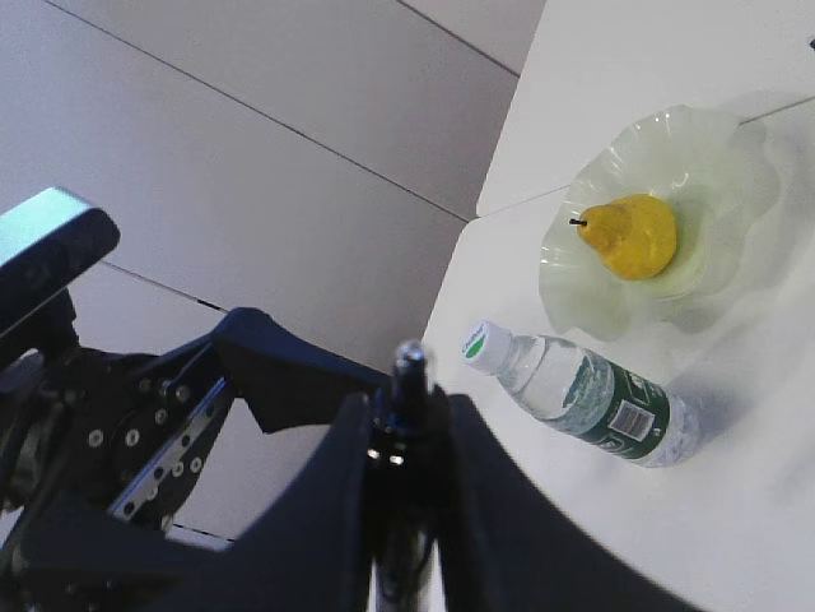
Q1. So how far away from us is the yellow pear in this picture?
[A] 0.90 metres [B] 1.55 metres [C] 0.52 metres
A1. C

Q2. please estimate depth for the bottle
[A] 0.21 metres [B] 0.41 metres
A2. B

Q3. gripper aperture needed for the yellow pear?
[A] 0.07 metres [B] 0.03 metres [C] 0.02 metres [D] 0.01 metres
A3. A

